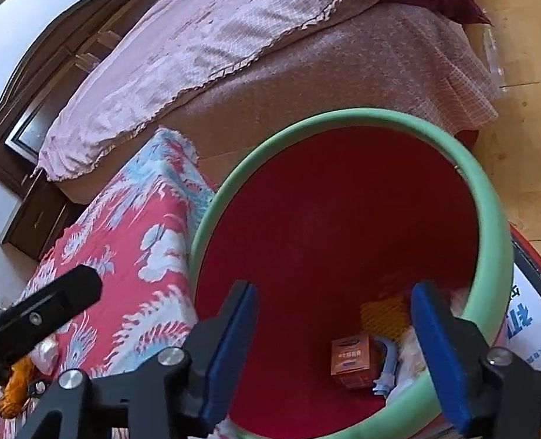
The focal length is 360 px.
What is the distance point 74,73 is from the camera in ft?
6.505

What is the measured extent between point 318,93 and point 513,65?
26.76 inches

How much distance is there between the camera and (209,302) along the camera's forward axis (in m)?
0.292

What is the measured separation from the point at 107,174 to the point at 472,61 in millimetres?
1285

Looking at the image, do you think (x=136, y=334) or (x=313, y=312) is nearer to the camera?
(x=136, y=334)

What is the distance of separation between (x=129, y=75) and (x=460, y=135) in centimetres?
138.2

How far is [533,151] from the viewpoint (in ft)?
2.156

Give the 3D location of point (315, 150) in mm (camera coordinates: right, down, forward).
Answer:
(36, -56, 289)

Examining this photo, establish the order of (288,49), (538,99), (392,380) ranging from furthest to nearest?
(538,99) > (288,49) > (392,380)

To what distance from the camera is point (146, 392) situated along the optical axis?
71 mm

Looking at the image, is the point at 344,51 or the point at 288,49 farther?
the point at 288,49

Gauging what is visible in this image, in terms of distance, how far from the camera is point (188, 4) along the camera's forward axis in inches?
69.47

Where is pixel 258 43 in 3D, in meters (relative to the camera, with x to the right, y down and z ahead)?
(-0.034, -0.346, 0.655)

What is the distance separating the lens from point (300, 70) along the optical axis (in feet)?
2.027

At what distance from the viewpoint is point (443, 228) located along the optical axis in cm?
29.6

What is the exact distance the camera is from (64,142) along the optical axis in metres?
1.524

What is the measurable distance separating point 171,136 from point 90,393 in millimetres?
430

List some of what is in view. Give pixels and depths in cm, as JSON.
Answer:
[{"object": "red bin", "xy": [484, 253], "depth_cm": 14.1}]
